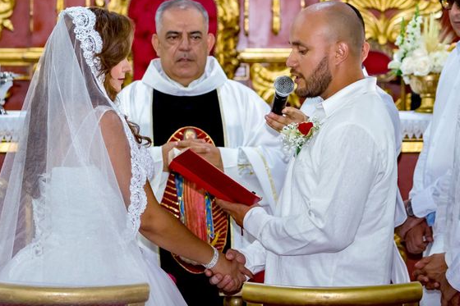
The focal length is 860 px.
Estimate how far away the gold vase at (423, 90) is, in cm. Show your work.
Endpoints: (430, 73), (430, 113)
Real size: about 28.4 cm
Size in pixels = 113 - 73 = 40 px
Distance from the camera = focal length * real size / size in pixels = 860 * 28.4 / 40 = 610.6 cm
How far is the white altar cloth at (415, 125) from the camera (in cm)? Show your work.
Endpoints: (399, 116), (432, 116)
Real size: about 22.3 cm
Size in pixels = 432 - 399 = 33 px
Distance from the camera = focal length * real size / size in pixels = 860 * 22.3 / 33 = 581.2 cm
